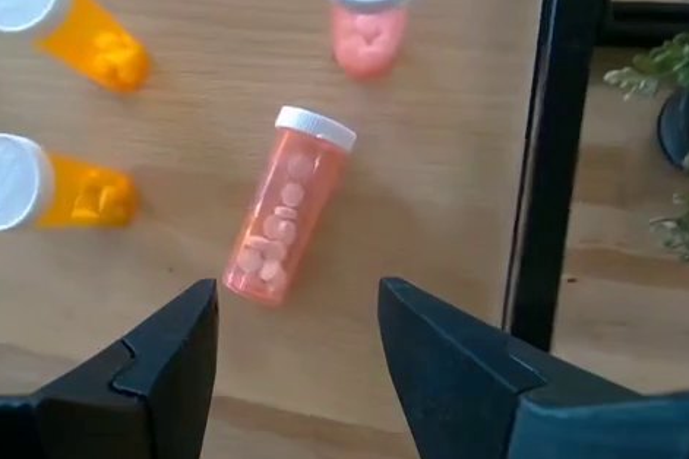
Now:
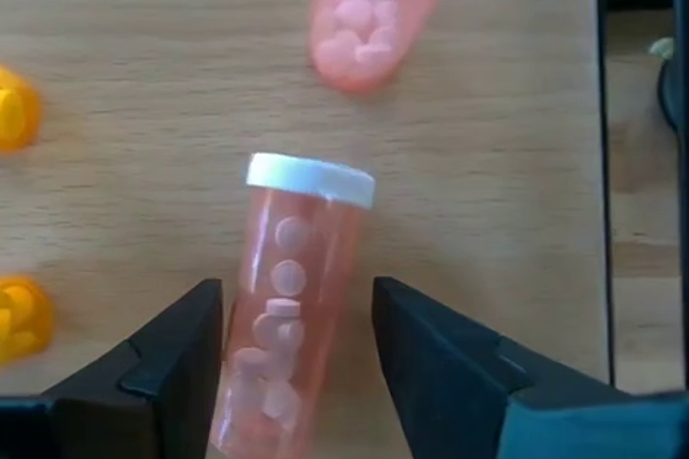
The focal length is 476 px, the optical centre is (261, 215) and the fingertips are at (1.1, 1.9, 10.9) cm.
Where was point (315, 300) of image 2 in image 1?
[305, 211]
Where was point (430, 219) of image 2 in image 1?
[396, 171]
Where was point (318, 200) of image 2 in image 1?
[317, 142]
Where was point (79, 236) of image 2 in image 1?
[162, 151]
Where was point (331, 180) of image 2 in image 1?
[328, 129]
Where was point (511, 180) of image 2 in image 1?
[456, 151]
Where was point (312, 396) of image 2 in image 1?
[290, 274]
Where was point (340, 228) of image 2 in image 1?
[328, 163]
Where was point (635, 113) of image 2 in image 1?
[634, 141]
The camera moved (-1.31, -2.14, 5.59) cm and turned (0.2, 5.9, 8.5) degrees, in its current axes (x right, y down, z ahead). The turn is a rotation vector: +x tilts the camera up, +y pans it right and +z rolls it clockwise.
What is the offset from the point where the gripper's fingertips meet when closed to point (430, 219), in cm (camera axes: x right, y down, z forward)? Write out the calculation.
In image 1: (396, 171)
Lens distortion: small
Corrected for the turn = (396, 171) rotated by (-0.2, -5.9, -8.5) degrees = (337, 158)
Shift in x = 337 - 430 = -93 px
Pixels from centre = 337 - 261 = 76 px
Depth = (focal length * move right - pixels from centre * move ahead) / shift = (476 * (-1.31) - 76 * 5.59) / (-93) = (-623.56 - 424.84) / (-93) = -1048.4 / (-93) = 11.3 cm
Right of the camera = (x - centre x) * depth / focal length = (430 - 261) * 11.3 / 476 = 4.0 cm
Down from the camera = (y - centre y) * depth / focal length = (219 - 215) * 11.3 / 476 = 0.1 cm
Offset = (right, down, depth) - fingertips = (4.0, 0.1, 11.3) - (1.1, 1.9, 10.9) = (2.9, -1.8, 0.4) cm
Between the fingers? maybe
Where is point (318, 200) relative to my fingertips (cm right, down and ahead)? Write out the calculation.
In image 1: (317, 142)
Lens distortion: small
Corrected for the turn = (317, 142) rotated by (-0.2, -5.9, -8.5) degrees = (257, 140)
Shift in x = 257 - 318 = -61 px
Pixels from centre = 257 - 261 = -4 px
Depth = (focal length * move right - pixels from centre * move ahead) / shift = (476 * (-1.31) - (-4) * 5.59) / (-61) = (-623.56 - (-22.36)) / (-61) = -601.2 / (-61) = 9.9 cm
Right of the camera = (x - centre x) * depth / focal length = (318 - 261) * 9.9 / 476 = 1.2 cm
Down from the camera = (y - centre y) * depth / focal length = (200 - 215) * 9.9 / 476 = -0.3 cm
Offset = (right, down, depth) - fingertips = (1.2, -0.3, 9.9) - (1.1, 1.9, 10.9) = (0.1, -2.2, -1.0) cm
Between the fingers? no
